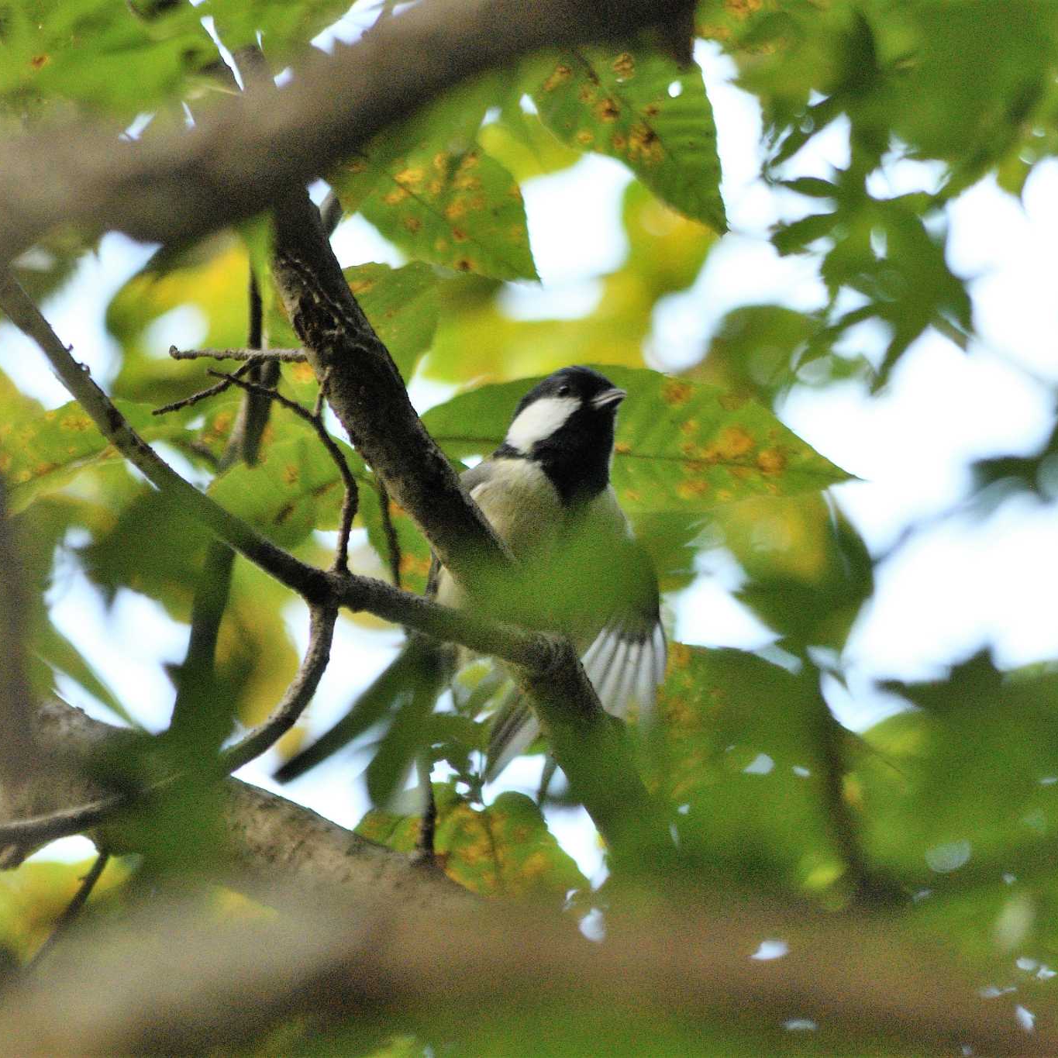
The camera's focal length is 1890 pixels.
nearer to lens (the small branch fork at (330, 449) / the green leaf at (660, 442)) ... The small branch fork.
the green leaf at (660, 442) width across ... 0.036m.
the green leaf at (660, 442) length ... 0.117m.
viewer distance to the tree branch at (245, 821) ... 0.488m.
